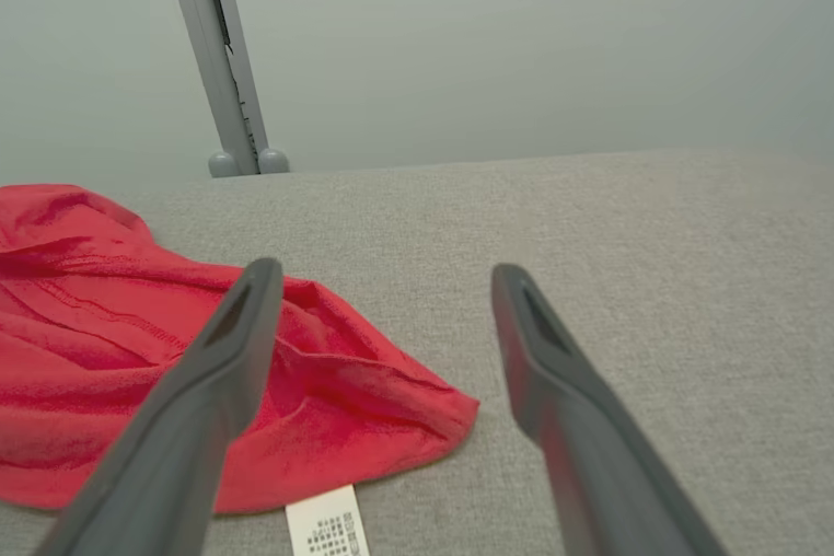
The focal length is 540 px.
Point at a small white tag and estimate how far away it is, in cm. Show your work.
Position in the image: (324, 528)
Edges: (292, 550), (364, 532)
Apparent span = √((364 − 292)² + (550 − 532)²) = 74 px
Physical span ≈ 2.5 cm
Depth = focal length × physical span ÷ apparent span = 540 × 2.5 ÷ 74 = 18.2 cm
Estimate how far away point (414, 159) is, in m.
0.721
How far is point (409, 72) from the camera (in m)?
0.651
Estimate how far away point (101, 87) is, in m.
0.674
